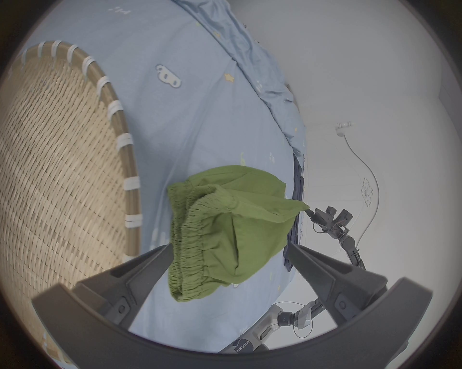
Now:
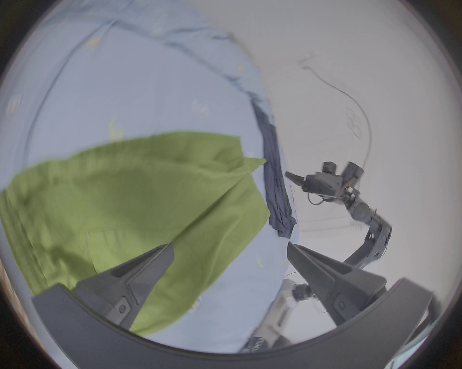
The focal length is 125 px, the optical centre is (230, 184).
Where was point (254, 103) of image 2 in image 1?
[295, 157]
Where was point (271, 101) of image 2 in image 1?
[305, 155]
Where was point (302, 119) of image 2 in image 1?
[326, 178]
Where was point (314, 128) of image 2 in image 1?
[333, 188]
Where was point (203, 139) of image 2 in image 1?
[272, 181]
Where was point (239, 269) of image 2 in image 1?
[261, 273]
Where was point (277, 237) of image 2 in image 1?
[283, 264]
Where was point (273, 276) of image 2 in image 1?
[272, 294]
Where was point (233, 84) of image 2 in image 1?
[287, 140]
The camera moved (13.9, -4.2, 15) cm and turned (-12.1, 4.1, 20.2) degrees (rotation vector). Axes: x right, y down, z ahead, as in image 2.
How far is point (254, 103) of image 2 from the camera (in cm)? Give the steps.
Same point in image 1: (295, 157)
Lens distortion: too large to triangulate
Depth by eye: about 55.8 cm
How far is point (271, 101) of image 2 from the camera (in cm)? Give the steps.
Same point in image 1: (305, 155)
Lens distortion: too large to triangulate
Depth by eye: about 88.8 cm
